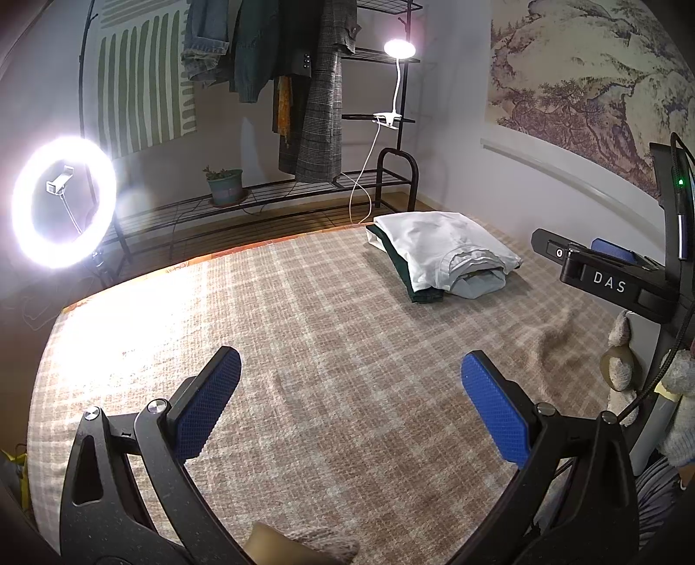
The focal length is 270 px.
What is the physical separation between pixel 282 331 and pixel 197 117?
1291mm

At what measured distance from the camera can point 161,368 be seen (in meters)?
0.291

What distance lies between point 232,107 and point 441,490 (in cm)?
155.9

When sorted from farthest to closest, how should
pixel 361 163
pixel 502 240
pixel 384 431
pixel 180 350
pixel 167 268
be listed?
pixel 361 163, pixel 502 240, pixel 167 268, pixel 180 350, pixel 384 431

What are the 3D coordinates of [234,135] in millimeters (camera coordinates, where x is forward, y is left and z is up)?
(1183, 601, 735)

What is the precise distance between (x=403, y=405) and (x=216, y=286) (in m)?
0.362

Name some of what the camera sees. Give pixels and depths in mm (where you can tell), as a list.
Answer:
- ring light [63, 202]
- plaid bed cover [305, 347]: 343 mm

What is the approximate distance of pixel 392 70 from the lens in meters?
1.276

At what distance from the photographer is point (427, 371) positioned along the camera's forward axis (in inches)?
12.41

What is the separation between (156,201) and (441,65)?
5.993 feet

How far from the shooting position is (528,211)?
1004 mm

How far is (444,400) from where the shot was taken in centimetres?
28.0

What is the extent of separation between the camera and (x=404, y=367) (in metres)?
0.320

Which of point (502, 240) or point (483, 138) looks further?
point (483, 138)

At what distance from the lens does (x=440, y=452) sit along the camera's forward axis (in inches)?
8.93

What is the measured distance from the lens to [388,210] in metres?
1.510

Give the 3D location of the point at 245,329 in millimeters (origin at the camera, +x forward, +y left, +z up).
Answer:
(363, 150, -78)

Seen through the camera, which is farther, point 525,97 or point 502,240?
point 525,97
